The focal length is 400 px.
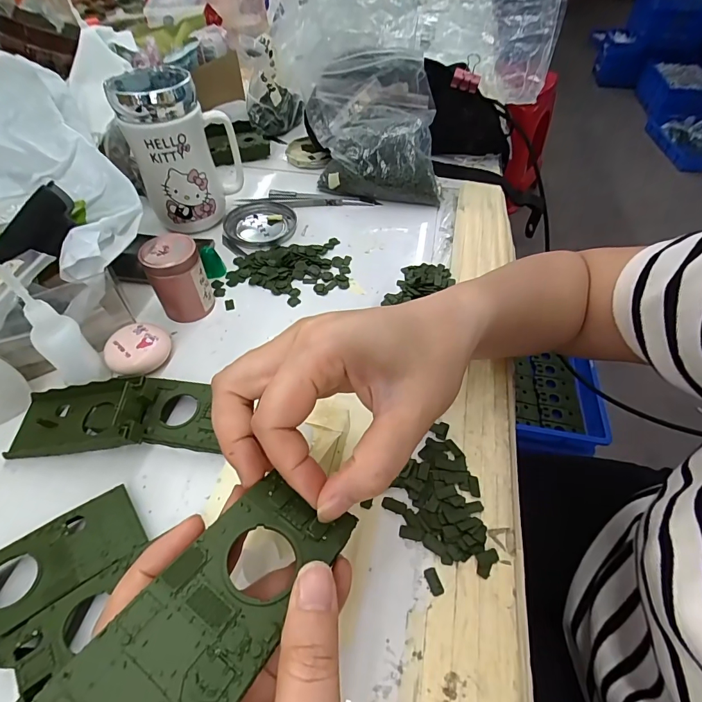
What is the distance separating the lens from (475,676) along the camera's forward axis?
0.21 meters

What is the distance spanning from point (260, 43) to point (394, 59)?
0.25m

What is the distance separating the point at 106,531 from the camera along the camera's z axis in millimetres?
238

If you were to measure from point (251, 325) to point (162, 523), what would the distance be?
172mm

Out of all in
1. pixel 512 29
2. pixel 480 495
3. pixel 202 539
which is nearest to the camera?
pixel 202 539

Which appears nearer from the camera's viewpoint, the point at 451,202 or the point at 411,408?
the point at 411,408

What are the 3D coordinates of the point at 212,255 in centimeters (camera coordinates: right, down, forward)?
(-13.5, -9.4, 39.2)

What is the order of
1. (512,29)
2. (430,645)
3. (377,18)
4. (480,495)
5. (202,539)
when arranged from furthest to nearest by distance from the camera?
(512,29), (377,18), (480,495), (430,645), (202,539)

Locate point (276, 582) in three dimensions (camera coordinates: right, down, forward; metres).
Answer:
(-0.031, 0.097, 0.169)

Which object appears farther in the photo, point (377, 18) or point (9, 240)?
point (377, 18)

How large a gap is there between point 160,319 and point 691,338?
0.40 meters

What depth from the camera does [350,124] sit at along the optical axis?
1.607 ft

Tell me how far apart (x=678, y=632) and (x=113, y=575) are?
0.30 meters

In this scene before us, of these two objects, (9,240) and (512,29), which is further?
(512,29)

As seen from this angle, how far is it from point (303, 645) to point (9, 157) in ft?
1.41

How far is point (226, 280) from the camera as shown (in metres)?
0.40

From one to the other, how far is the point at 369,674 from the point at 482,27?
2.690ft

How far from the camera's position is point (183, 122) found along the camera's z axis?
36.5cm

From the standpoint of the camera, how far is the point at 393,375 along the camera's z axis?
17.0 centimetres

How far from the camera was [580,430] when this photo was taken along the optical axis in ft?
3.23

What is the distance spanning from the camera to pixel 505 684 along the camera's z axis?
0.20 m

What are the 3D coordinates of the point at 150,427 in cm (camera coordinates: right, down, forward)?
(-13.8, 5.3, 27.6)

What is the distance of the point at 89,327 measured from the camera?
1.063 feet
